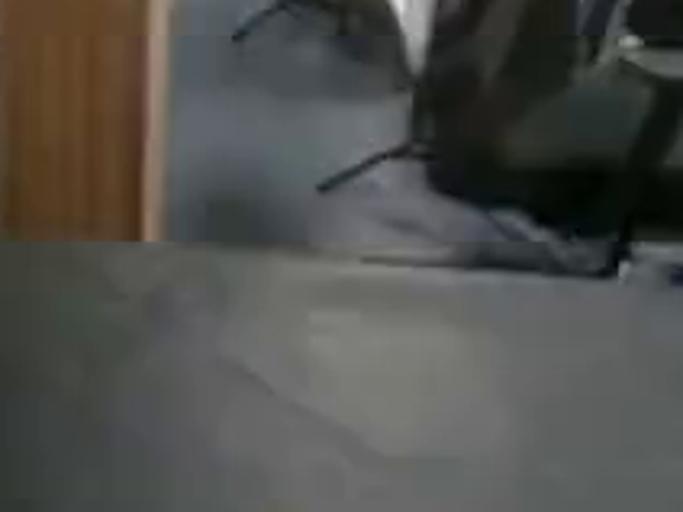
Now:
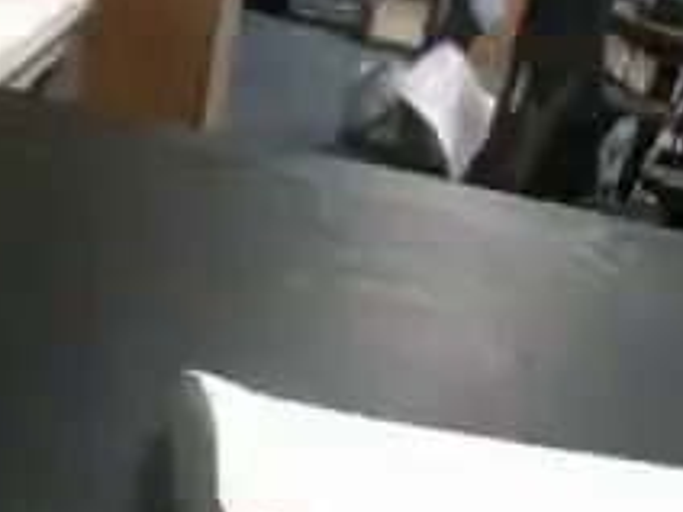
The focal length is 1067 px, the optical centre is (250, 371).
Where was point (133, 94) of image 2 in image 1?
[63, 54]
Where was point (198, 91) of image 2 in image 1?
[136, 52]
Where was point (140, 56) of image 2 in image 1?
[64, 10]
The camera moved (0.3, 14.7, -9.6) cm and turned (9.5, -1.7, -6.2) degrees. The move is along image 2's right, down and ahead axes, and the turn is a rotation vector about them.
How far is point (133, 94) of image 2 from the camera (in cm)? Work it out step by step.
In image 1: (63, 54)
Lens distortion: small
Without the rotation = (63, 54) rotated by (-9.5, 1.7, 6.2) degrees = (126, 224)
Disparity in y = 224 - 94 = 130 px
Pixels from centre = 224 - 371 = -147 px
Depth = (focal length × move down - pixels from centre × move ahead) / disparity = (1067 × 14.7 - (-147) × (-9.6)) / 130 = (15684.9 - 1411.2) / 130 = 14273.7 / 130 = 109.8 cm
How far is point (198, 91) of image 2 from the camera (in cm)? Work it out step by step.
In image 1: (136, 52)
Lens distortion: small
Without the rotation = (136, 52) rotated by (-9.5, 1.7, 6.2) degrees = (196, 229)
Disparity in y = 229 - 91 = 138 px
Pixels from centre = 229 - 371 = -142 px
Depth = (focal length × move down - pixels from centre × move ahead) / disparity = (1067 × 14.7 - (-142) × (-9.6)) / 138 = (15684.9 - 1363.2) / 138 = 14321.7 / 138 = 103.8 cm
